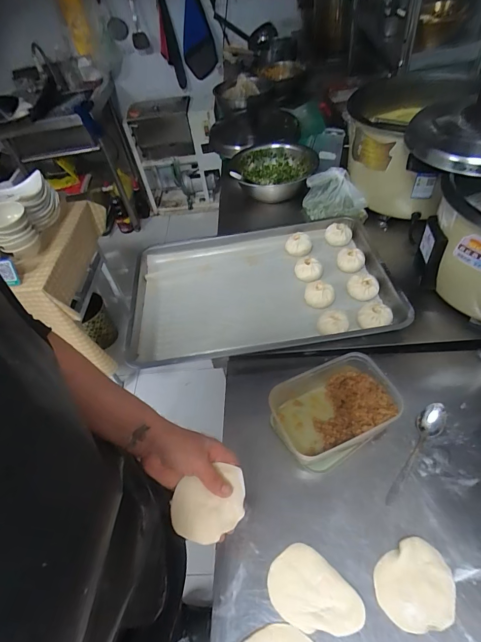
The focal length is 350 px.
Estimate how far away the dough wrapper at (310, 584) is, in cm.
47.1
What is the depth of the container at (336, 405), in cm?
60.6
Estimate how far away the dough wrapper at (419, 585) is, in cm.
46.3
